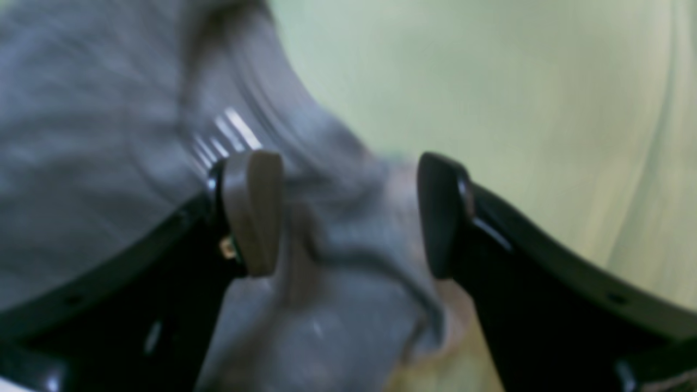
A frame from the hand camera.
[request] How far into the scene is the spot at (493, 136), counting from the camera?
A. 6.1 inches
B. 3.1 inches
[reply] A
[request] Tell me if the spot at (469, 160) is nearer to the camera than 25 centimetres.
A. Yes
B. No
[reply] A
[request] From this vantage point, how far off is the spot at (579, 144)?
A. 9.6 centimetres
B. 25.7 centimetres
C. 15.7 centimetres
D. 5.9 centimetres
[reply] C
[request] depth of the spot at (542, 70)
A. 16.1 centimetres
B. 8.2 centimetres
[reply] A
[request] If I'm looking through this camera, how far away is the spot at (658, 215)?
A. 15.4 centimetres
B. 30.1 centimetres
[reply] A
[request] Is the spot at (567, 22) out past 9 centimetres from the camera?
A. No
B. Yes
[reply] B
